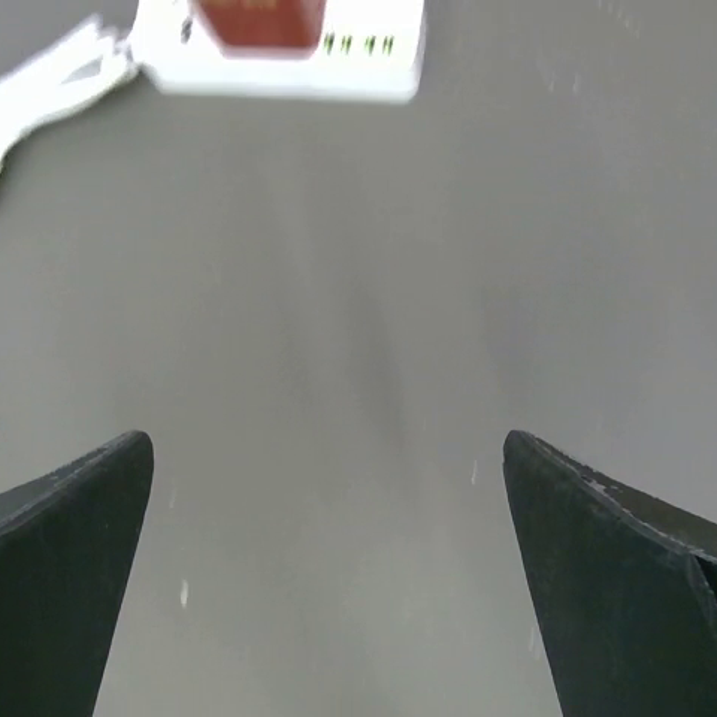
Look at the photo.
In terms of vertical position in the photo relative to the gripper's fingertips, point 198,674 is further down.
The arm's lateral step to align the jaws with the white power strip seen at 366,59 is 18 mm right.
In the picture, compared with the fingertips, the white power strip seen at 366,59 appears higher.
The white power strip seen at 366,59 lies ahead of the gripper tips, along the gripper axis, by 239 mm.
